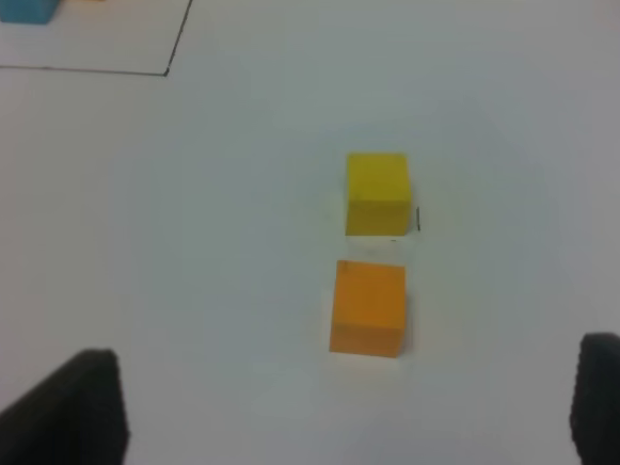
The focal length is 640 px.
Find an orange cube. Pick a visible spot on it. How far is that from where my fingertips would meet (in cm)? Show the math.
Where the fingertips would meet: pixel (341, 378), depth ≈ 12.0 cm
Orange cube: pixel (369, 308), depth ≈ 35.6 cm
Forward = object depth − fingertip depth = 35.6 − 12.0 = 23.6 cm
Right of the fingertips ≈ 2.5 cm
Down from the fingertips ≈ 2.2 cm
Total distance = √(forward² + right² + down²) = √(23.6² + 2.5² + 2.2²) = 23.8 cm
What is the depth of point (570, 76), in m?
0.531
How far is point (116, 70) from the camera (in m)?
0.530
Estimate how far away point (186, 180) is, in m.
0.458
